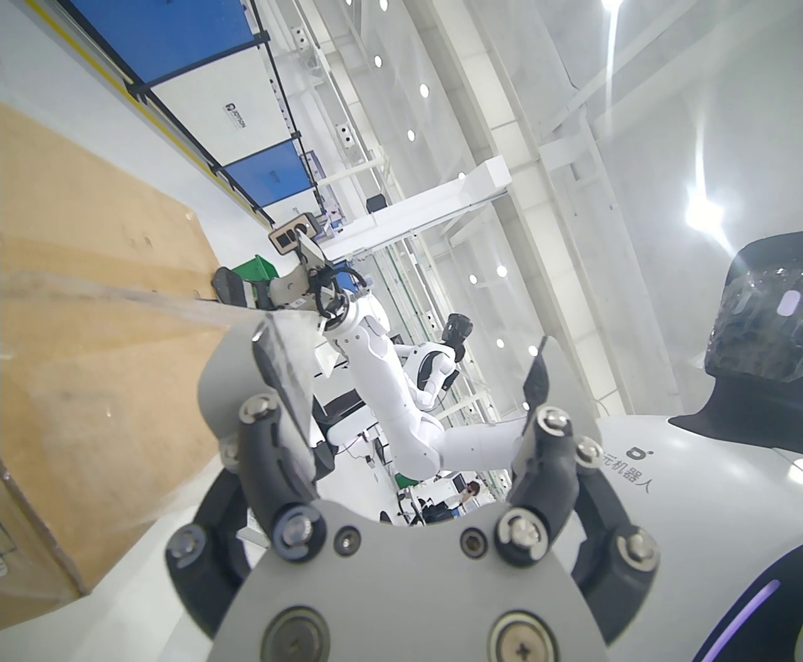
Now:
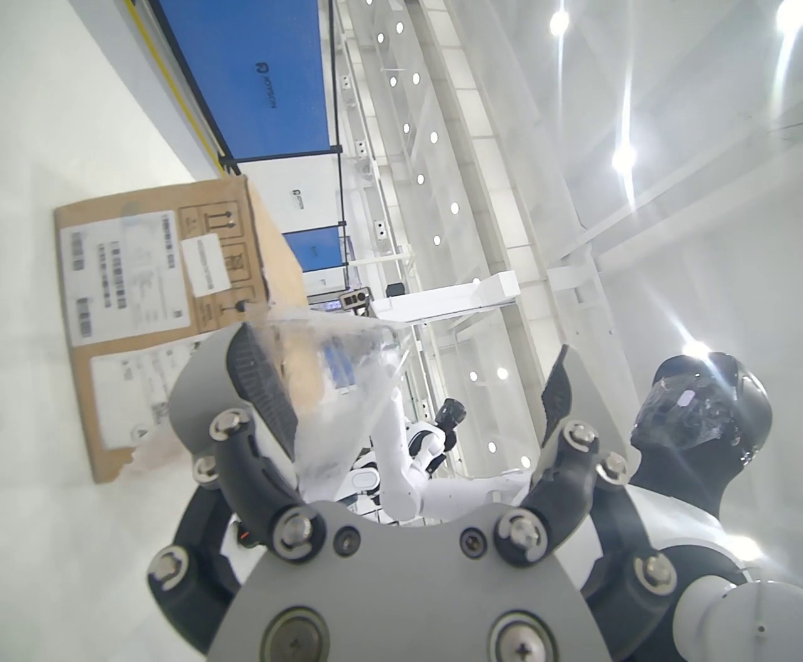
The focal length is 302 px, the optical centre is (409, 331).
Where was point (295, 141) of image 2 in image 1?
[207, 39]
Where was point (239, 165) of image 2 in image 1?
[154, 90]
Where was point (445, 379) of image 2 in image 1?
[445, 287]
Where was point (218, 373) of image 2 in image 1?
moved
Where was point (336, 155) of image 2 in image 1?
[264, 46]
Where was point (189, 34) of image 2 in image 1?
out of view
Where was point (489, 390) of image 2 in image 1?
[490, 290]
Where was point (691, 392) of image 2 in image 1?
[796, 295]
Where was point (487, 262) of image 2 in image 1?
[471, 150]
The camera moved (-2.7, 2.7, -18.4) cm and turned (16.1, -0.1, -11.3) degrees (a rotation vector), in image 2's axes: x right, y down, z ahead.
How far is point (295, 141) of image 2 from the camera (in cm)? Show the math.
Match in image 1: (207, 39)
Lens distortion: too large to triangulate
Depth ≈ 274.1 cm
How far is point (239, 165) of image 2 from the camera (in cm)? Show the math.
Match in image 1: (154, 90)
Lens distortion: too large to triangulate
Depth ≈ 286.6 cm
